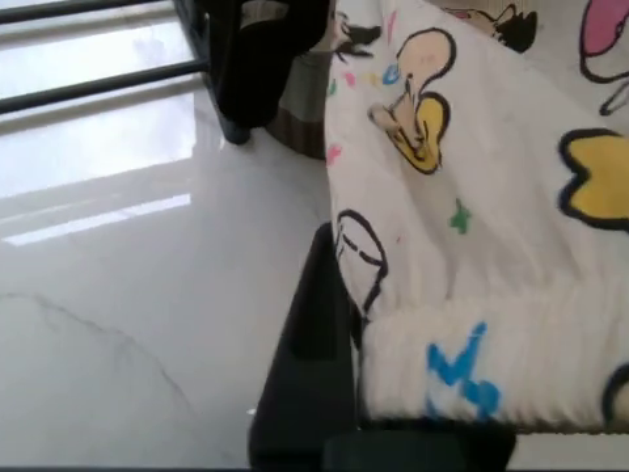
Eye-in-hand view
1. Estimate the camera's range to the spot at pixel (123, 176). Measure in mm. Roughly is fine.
It's roughly 641 millimetres from the lens.
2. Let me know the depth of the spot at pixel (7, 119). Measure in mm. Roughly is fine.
It's 619 millimetres away.
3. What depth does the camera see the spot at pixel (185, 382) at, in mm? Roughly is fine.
About 589 millimetres from the camera.
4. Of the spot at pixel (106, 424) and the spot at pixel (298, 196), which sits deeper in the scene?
That's the spot at pixel (298, 196).
